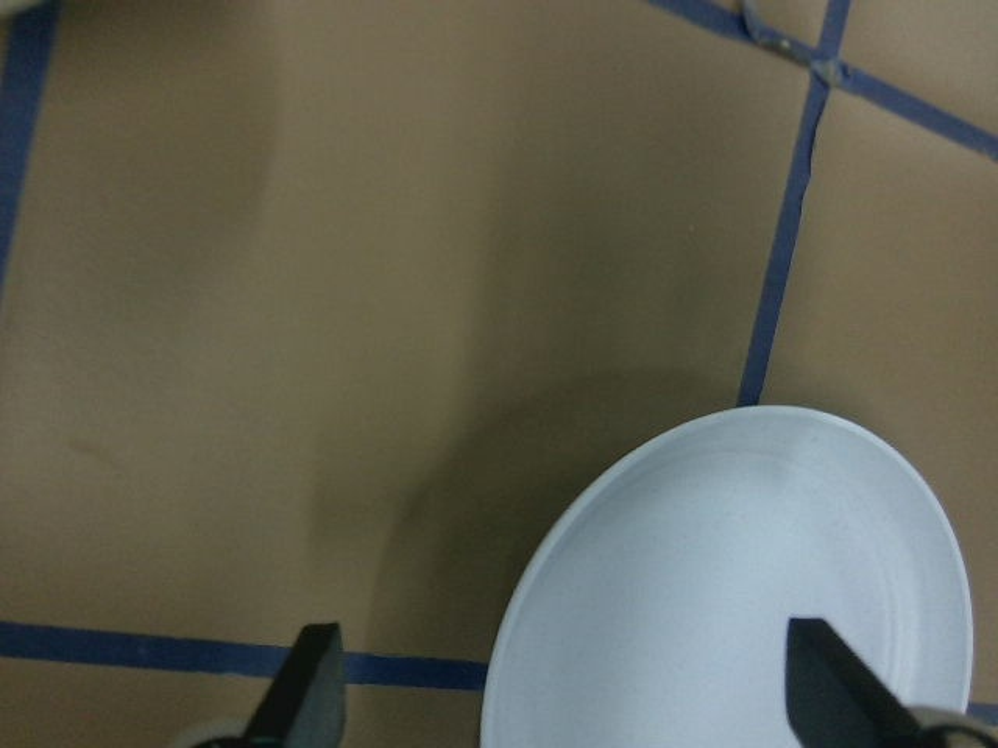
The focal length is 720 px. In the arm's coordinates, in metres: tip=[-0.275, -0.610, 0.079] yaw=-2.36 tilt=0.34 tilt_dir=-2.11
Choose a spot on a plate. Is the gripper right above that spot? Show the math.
Plate: pixel (753, 518)
Where the gripper would land: (462, 544)
Gap right in the picture ≈ 0.113 m
Gap up in the picture ≈ -0.001 m
Picture right, in the arm's axes = (cos(yaw), sin(yaw)) = (cos(-2.36), sin(-2.36)) = (-0.710, -0.704)
Picture up, in the arm's axes = (-sin(yaw), cos(yaw)) = (0.704, -0.710)
Move = gap right × picture right + gap up × picture up = 0.113 × (-0.710, -0.704) + (-0.001) × (0.704, -0.710) = (-0.081, -0.079) m
Goal = tip + move = (-0.275, -0.610) + (-0.081, -0.079) = (-0.356, -0.689) m
Length of the move = √((-0.081)² + (-0.079)²) = 0.113 m
Lined up (within 0.02 m)? 0.113 ≥ 0.02, so no
